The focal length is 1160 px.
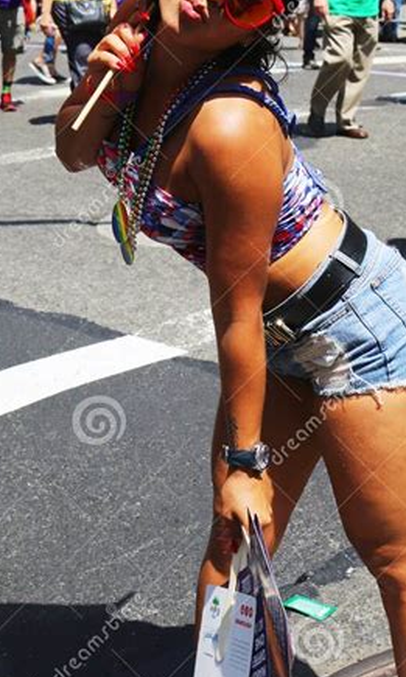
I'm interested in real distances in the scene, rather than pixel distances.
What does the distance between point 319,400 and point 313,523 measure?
1.52m

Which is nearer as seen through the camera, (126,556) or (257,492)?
(257,492)

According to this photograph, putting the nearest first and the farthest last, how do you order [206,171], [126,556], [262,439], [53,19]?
[206,171], [262,439], [126,556], [53,19]

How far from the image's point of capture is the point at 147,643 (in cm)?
315

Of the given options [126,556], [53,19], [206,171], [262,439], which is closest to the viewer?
[206,171]

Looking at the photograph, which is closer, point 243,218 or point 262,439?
point 243,218

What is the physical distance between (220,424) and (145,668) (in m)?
0.89

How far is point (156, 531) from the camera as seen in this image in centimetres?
373

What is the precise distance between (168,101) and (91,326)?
3.45 metres

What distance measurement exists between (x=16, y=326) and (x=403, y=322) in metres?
3.57

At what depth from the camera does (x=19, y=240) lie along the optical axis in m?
7.10

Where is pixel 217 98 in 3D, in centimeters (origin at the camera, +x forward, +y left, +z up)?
(207, -3, 43)

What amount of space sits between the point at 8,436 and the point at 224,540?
229 centimetres

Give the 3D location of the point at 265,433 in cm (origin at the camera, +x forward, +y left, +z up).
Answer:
(253, -14, -21)

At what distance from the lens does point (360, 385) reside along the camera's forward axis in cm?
227

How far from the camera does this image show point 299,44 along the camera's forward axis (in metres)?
18.5

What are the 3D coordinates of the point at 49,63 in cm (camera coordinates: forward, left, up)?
(1372, 183, 327)

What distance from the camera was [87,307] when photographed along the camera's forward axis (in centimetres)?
585

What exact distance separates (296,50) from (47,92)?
248 inches

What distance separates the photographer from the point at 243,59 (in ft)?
7.03

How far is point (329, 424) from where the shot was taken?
7.60ft

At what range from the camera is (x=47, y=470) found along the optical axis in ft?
13.6

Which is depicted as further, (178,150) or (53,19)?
(53,19)
